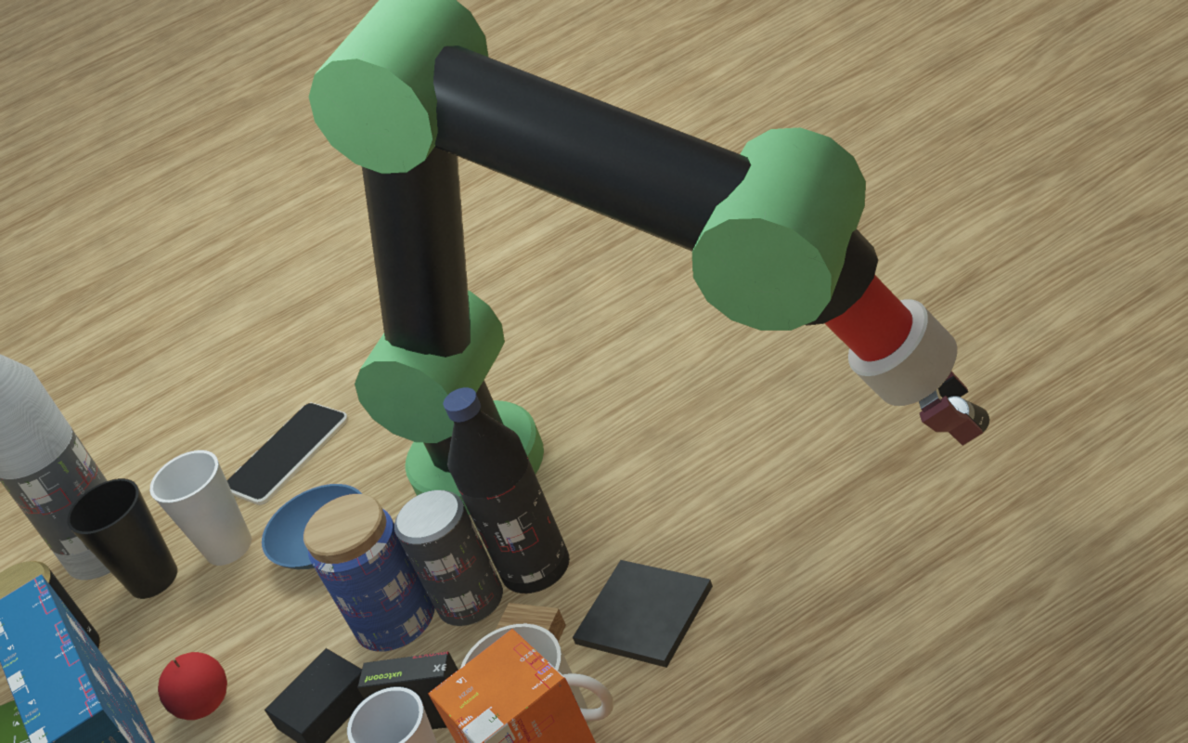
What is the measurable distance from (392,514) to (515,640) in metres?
0.516

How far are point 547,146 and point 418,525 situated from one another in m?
0.377

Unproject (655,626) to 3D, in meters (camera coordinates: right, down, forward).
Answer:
(0.054, 0.225, 1.310)

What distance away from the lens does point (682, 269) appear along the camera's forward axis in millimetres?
1727

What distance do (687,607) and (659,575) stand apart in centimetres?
5.1

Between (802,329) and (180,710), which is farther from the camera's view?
(802,329)

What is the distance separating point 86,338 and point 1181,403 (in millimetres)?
1380

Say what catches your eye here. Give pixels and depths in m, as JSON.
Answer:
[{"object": "box", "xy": [317, 699], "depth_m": 1.330}, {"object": "bottle", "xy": [504, 497], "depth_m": 1.322}]

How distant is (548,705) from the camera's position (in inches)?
39.94

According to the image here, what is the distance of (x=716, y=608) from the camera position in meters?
1.319

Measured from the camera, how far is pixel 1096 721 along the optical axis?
1127 millimetres

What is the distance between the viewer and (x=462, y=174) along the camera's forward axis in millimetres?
2047

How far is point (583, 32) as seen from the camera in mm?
2278

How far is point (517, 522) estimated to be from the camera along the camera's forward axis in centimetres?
134.3

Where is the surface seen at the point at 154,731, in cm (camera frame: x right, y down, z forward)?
(-41.5, 33.9, 140.1)

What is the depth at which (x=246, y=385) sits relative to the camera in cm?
180.1

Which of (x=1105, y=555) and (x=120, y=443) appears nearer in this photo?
(x=1105, y=555)
